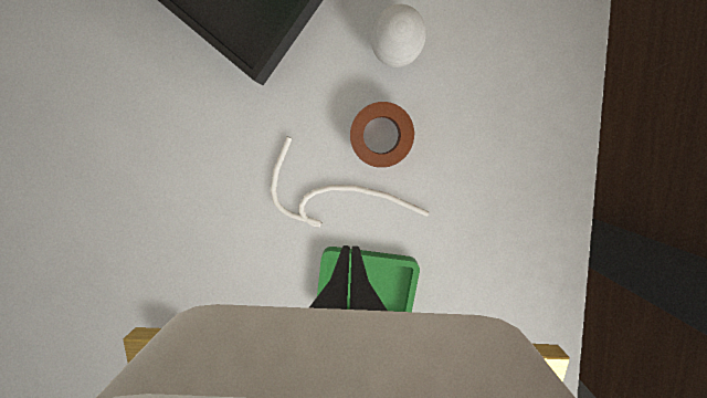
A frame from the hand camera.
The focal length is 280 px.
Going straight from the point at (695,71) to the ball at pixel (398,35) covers 20 inches.
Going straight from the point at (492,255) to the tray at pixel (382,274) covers 4 inches.
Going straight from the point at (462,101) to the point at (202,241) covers 11 inches.
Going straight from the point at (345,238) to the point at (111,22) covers 11 inches.
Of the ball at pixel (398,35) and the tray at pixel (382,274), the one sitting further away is the tray.
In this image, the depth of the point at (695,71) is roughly 16 inches.
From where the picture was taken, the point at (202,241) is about 11 inches away.
